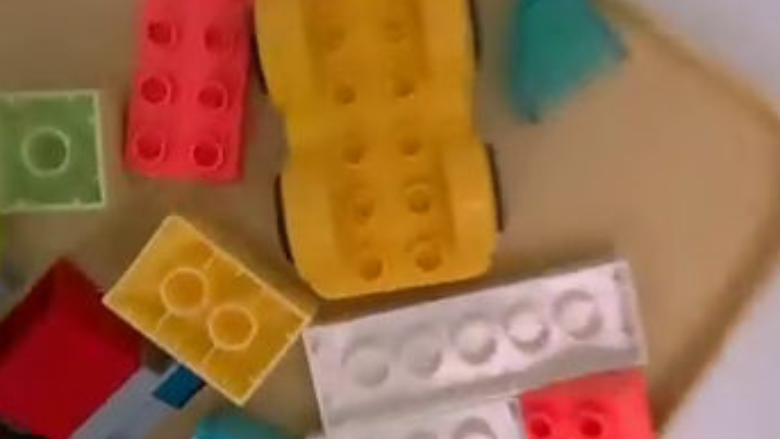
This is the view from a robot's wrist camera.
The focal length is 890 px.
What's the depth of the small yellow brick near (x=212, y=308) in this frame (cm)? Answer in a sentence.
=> Seen from the camera, the small yellow brick near (x=212, y=308) lies at a depth of 25.3 centimeters.
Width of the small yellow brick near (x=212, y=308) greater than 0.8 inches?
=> Yes.
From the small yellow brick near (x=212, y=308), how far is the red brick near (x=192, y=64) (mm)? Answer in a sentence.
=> Measured in 3D, the distance from the small yellow brick near (x=212, y=308) to the red brick near (x=192, y=64) is 71 millimeters.
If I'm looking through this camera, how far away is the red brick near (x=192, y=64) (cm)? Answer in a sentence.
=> The camera sees the red brick near (x=192, y=64) at a depth of 26.0 centimeters.
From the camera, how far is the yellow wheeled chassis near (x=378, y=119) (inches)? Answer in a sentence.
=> Measured from the camera, the yellow wheeled chassis near (x=378, y=119) is 10.0 inches away.
